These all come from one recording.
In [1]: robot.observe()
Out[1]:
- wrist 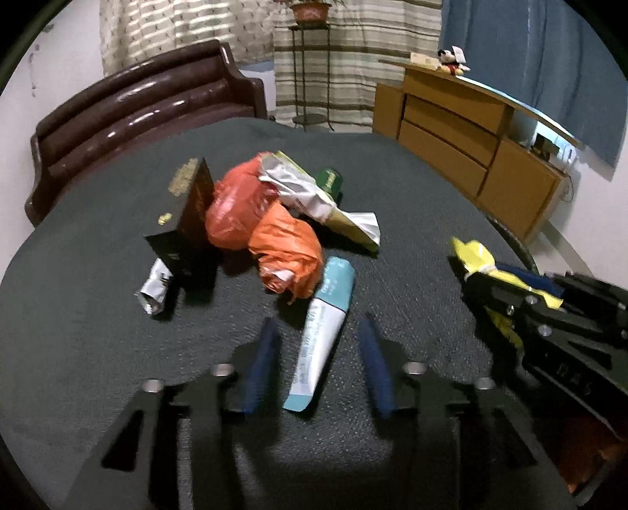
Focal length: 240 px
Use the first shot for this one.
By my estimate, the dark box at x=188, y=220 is 4.8 inches from the camera.
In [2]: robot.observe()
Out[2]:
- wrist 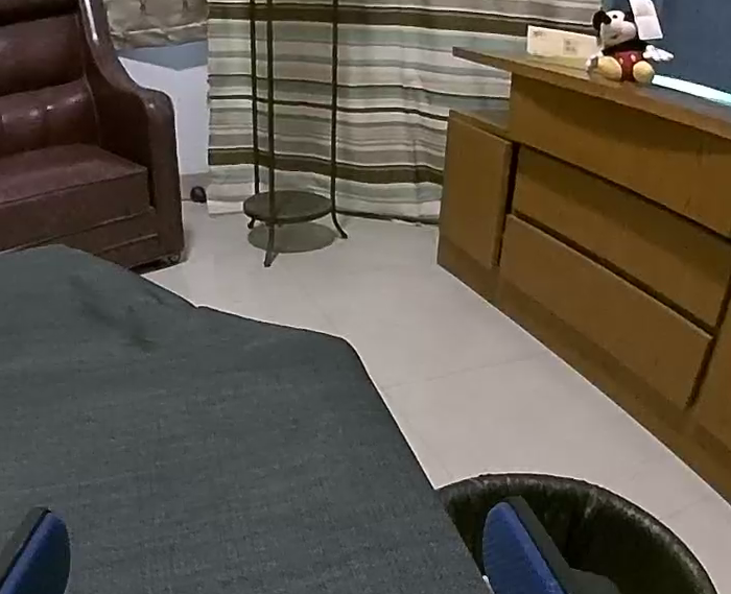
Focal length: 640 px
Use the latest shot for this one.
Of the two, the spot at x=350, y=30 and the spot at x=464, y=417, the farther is the spot at x=350, y=30.
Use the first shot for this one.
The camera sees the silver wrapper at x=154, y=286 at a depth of 4.7 inches.
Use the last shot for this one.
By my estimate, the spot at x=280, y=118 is 81.3 inches from the camera.
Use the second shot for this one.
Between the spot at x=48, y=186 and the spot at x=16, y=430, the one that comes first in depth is the spot at x=16, y=430.
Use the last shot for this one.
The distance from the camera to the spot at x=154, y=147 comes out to 66.0 inches.
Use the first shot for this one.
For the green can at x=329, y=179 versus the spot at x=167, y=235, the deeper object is the green can at x=329, y=179.
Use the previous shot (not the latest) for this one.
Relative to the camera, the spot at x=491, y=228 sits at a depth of 6.5 inches.
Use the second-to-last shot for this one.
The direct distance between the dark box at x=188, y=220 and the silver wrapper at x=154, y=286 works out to 1.8 inches.
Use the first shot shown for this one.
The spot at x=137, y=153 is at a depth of 13.2 inches.
